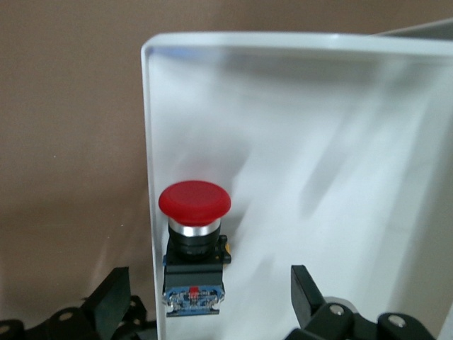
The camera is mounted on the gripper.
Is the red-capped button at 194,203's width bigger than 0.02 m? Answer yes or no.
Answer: Yes.
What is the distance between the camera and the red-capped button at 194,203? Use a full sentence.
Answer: The depth of the red-capped button at 194,203 is 15.4 cm.
